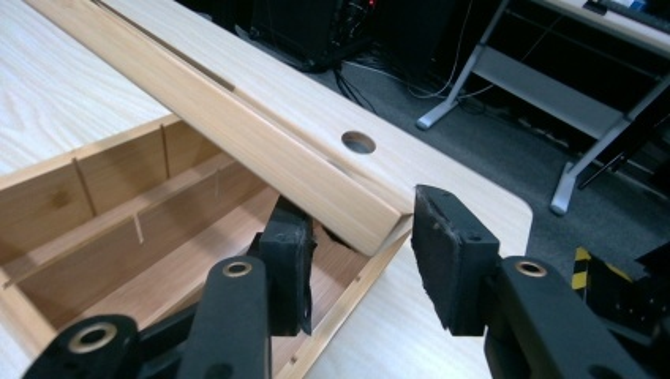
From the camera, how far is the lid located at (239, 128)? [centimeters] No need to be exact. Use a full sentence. From the viewpoint of this photo, the lid located at (239, 128) is 10 centimeters away.
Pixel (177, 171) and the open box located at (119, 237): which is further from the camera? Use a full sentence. Between pixel (177, 171) and the open box located at (119, 237), the more distant from the lens is pixel (177, 171).
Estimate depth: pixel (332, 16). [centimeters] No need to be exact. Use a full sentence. Pixel (332, 16) has a depth from the camera of 169 centimeters.
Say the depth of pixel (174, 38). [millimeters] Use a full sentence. Seen from the camera, pixel (174, 38) lies at a depth of 547 millimeters.
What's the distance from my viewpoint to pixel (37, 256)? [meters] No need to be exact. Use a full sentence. From the lens, pixel (37, 256) is about 0.26 meters away.
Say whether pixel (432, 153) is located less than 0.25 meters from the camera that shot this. no
